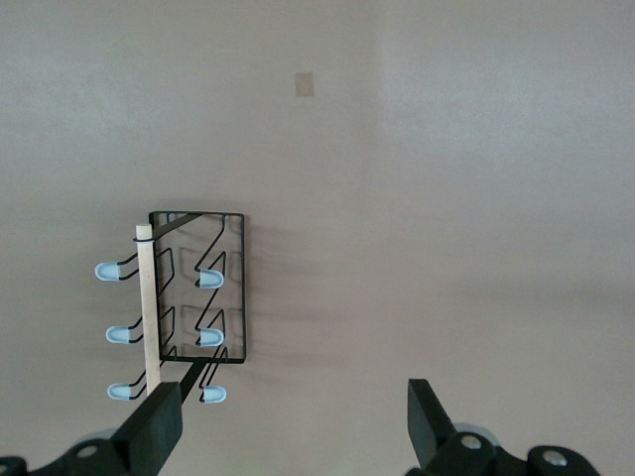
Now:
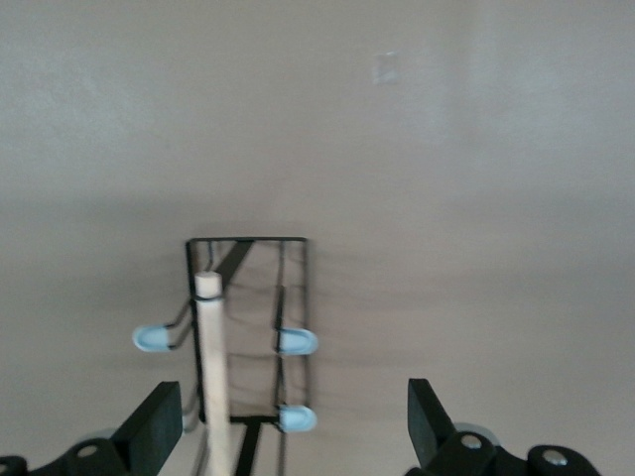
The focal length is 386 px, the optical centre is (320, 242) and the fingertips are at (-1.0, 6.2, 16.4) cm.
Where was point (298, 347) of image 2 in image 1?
[212, 283]
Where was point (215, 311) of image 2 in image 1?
[148, 250]
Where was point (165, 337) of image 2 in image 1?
[117, 271]
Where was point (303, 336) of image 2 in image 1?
[216, 275]
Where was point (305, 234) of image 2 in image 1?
[242, 211]
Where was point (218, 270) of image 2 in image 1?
[162, 227]
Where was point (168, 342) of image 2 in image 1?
[119, 275]
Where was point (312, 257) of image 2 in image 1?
[247, 229]
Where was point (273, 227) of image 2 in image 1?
[217, 204]
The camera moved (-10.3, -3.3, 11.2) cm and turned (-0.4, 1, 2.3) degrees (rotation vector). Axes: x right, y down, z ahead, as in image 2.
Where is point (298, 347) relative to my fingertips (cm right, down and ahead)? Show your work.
Same point in image 1: (212, 283)
Lens distortion: small
With the camera's turn undone = (212, 283) rotated by (0.4, -1, -2.3) degrees = (206, 285)
Disparity in x = 206 - 298 = -92 px
Pixels from centre = 206 - 320 = -114 px
Depth = (focal length · move right - pixels from centre · move ahead) / disparity = (386 · (-10.3) - (-114) · 11.2) / (-92) = (-3975.8 - (-1276.8)) / (-92) = -2699 / (-92) = 29.3 cm
Right of the camera = (x - centre x) · depth / focal length = (298 - 320) · 29.3 / 386 = -1.7 cm
Down from the camera = (y - centre y) · depth / focal length = (347 - 242) · 29.3 / 386 = 8.0 cm
Offset = (right, down, depth) - fingertips = (-1.7, 8.0, 29.3) - (-1.0, 6.2, 16.4) = (-0.7, 1.8, 12.9) cm
Between the fingers? no
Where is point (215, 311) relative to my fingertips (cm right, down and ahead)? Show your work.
Same point in image 1: (148, 250)
Lens distortion: small
With the camera's turn undone = (148, 250) rotated by (0.4, -1, -2.3) degrees = (140, 254)
Disparity in x = 140 - 215 = -75 px
Pixels from centre = 140 - 320 = -180 px
Depth = (focal length · move right - pixels from centre · move ahead) / disparity = (386 · (-10.3) - (-180) · 11.2) / (-75) = (-3975.8 - (-2016)) / (-75) = -1959.8 / (-75) = 26.1 cm
Right of the camera = (x - centre x) · depth / focal length = (215 - 320) · 26.1 / 386 = -7.1 cm
Down from the camera = (y - centre y) · depth / focal length = (311 - 242) · 26.1 / 386 = 4.7 cm
Offset = (right, down, depth) - fingertips = (-7.1, 4.7, 26.1) - (-1.0, 6.2, 16.4) = (-6.1, -1.5, 9.7) cm
Between the fingers? no
